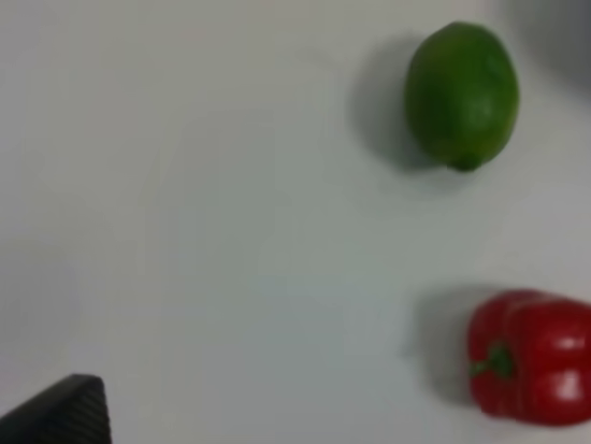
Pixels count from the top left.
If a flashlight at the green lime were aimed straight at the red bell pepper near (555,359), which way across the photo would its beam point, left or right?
right
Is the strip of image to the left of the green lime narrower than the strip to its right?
no
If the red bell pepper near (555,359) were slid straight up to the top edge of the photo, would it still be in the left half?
no
